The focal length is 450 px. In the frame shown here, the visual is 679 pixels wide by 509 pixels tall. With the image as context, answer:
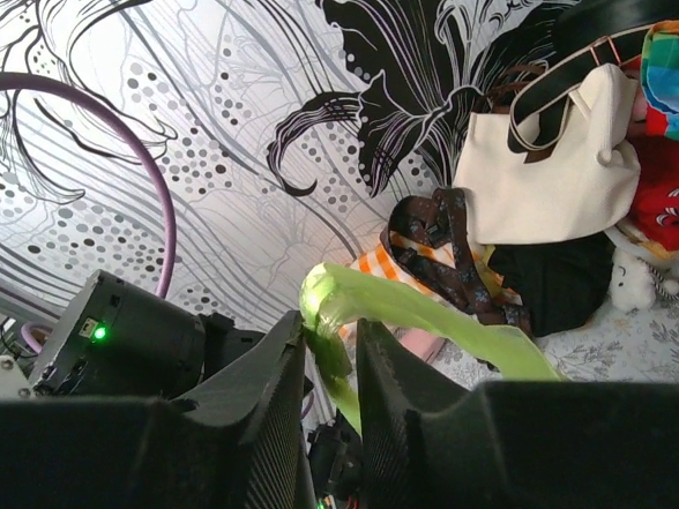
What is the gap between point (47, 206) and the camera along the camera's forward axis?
62.6 cm

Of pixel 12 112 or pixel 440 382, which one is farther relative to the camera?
pixel 12 112

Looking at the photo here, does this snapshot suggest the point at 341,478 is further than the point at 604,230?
Yes

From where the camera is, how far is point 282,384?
3.43 inches

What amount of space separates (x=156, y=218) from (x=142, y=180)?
2.73 inches

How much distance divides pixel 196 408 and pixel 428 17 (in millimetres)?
680

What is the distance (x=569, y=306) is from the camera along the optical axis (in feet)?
2.00

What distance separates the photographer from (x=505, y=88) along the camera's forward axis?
69.9 centimetres

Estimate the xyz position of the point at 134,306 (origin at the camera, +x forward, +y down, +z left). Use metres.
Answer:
(0.186, 0.022, 0.086)

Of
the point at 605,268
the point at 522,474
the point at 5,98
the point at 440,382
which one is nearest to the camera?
the point at 522,474

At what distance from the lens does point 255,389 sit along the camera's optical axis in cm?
8.1

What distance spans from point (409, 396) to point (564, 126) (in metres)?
0.66

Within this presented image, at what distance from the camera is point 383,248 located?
31.23 inches

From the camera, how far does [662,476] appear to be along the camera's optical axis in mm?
30

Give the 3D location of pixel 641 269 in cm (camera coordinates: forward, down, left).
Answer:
(57.7, 1.9, -38.7)

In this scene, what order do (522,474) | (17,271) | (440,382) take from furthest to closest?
1. (17,271)
2. (440,382)
3. (522,474)

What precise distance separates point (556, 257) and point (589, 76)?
23.2 centimetres

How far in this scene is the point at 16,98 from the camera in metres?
0.54

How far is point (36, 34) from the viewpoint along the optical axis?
19.79 inches

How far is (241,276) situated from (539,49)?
622mm

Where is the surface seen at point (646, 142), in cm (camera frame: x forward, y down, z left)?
(57.1, -14.1, -38.7)

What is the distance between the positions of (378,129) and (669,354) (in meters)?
0.50

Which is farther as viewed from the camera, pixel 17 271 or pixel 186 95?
pixel 17 271
